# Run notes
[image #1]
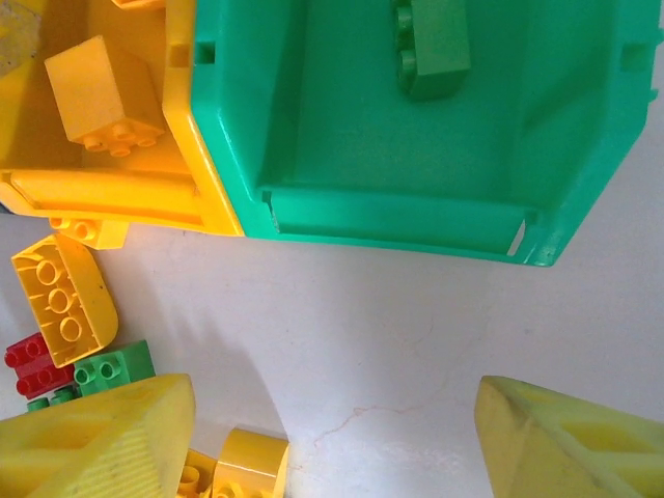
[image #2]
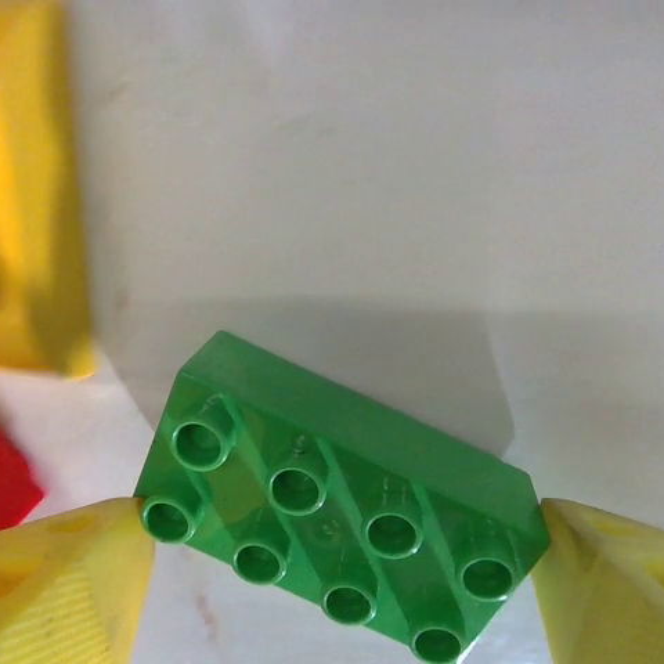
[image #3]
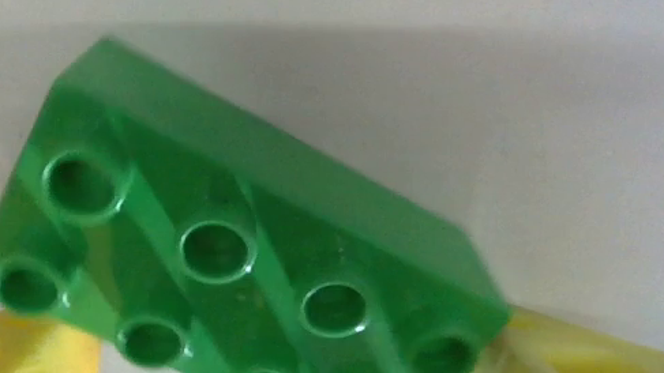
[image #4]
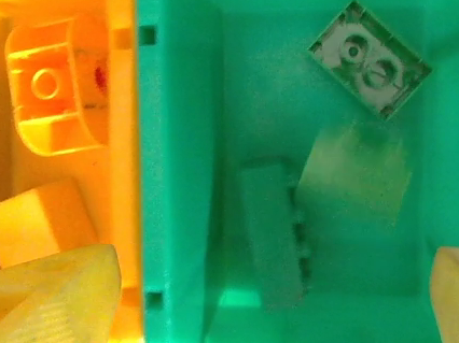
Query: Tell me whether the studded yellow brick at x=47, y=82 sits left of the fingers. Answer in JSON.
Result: {"value": true}
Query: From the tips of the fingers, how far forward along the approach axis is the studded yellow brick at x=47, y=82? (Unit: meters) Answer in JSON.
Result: {"value_m": 0.101}
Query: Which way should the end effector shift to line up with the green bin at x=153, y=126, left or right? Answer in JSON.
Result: {"value": "left"}
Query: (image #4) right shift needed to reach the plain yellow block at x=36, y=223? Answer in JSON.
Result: {"value": false}
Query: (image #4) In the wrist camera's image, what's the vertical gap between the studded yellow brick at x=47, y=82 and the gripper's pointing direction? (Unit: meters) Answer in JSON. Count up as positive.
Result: {"up_m": 0.002}
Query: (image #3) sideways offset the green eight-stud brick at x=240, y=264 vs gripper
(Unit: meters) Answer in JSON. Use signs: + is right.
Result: {"right_m": -0.004}
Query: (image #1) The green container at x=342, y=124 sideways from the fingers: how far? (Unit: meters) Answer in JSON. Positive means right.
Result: {"right_m": 0.003}
